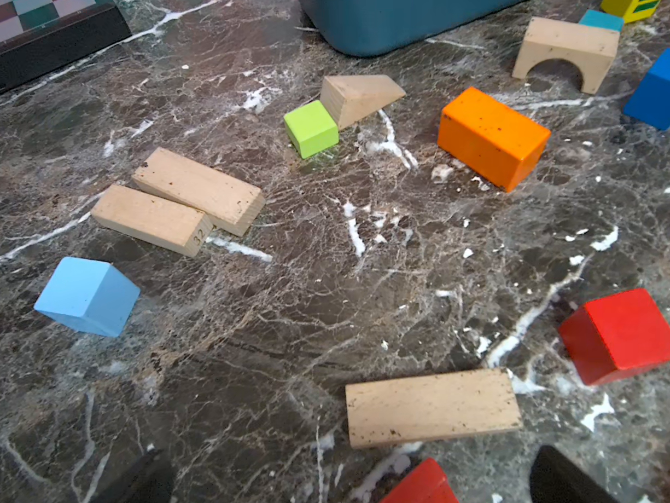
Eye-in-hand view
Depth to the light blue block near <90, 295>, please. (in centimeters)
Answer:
Estimated at 18.7 centimeters.
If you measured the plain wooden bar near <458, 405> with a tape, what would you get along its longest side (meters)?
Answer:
Estimated 0.075 meters.
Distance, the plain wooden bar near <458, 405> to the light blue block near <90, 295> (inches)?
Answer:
7.3 inches or so.
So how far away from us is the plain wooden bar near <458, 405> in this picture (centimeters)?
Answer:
It's 16.3 centimeters away.
